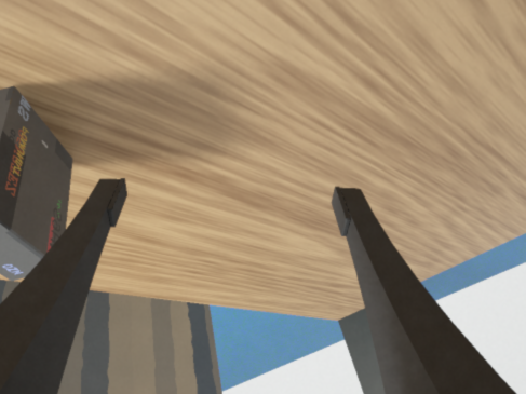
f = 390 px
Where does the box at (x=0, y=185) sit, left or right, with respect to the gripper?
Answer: left
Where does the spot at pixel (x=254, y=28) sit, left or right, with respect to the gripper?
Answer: right
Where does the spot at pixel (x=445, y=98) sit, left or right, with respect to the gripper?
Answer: right
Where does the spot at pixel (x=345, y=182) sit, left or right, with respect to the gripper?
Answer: right
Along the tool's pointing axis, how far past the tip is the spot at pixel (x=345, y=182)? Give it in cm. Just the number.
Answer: 20
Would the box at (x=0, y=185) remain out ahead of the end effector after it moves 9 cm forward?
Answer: No
